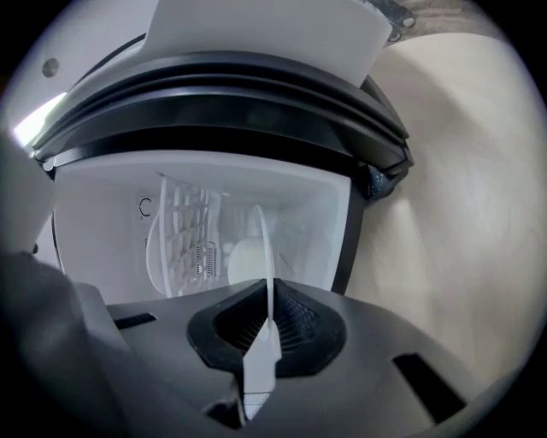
The point at x=381, y=246 to the point at x=357, y=187, how far in cm?
Answer: Around 6.9 centimetres.
How much farther than the point at x=349, y=213 is the point at x=181, y=250 from the camera in cm?
Answer: Around 5.2 centimetres.
How far from the camera would you say the point at x=282, y=257 is in cm?
Answer: Around 24.3 centimetres.
In three-dimensional space, how far apart are the point at x=334, y=272 and the point at x=282, y=257 in cm?
Answer: Around 14.2 centimetres.
How far is the point at x=214, y=267 from where the picture was taken in cm?
Answer: Around 29.6 centimetres.
